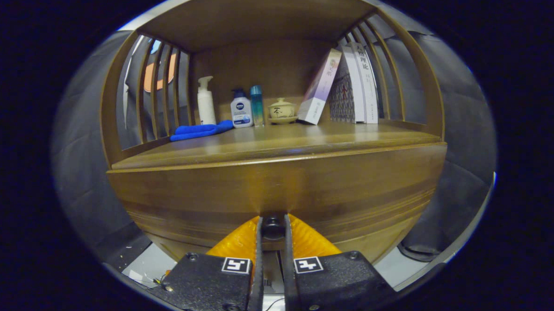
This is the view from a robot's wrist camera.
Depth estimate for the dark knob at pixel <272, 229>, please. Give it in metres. Depth: 0.121 m.
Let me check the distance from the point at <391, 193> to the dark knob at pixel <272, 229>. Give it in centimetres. That's roughly 14.6 cm.
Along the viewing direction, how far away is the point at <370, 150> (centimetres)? Close to 13.0 cm.
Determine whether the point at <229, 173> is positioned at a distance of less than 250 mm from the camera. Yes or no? Yes.
